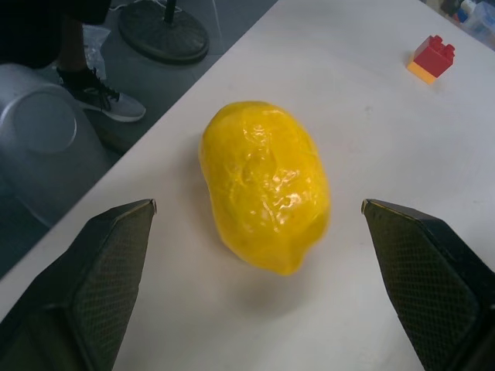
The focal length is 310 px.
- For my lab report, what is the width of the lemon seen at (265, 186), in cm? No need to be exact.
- About 5 cm
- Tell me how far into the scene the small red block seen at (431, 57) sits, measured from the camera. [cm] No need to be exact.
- About 30 cm
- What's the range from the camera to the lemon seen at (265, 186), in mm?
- About 113 mm
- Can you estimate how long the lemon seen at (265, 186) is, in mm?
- About 74 mm
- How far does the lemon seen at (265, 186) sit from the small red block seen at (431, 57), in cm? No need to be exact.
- About 29 cm
